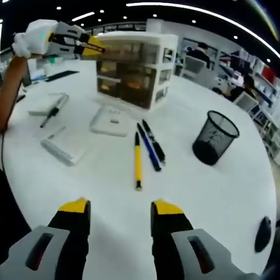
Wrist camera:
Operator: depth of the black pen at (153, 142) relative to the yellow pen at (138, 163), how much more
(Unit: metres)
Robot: 0.047 metres
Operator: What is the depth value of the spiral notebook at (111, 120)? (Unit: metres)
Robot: 0.300 metres
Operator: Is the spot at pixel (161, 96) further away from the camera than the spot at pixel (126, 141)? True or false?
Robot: true
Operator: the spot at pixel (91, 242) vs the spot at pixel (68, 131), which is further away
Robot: the spot at pixel (68, 131)
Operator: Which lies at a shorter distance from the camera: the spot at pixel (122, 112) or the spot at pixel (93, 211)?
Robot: the spot at pixel (93, 211)
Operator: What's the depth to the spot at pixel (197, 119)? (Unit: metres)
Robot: 0.404 metres
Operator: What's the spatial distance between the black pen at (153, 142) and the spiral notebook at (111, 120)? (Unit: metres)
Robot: 0.116 metres
